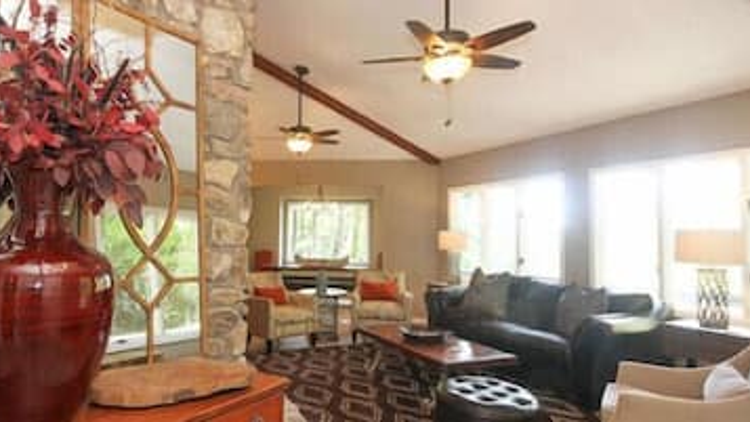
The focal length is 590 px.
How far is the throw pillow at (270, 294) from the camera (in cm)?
687.5
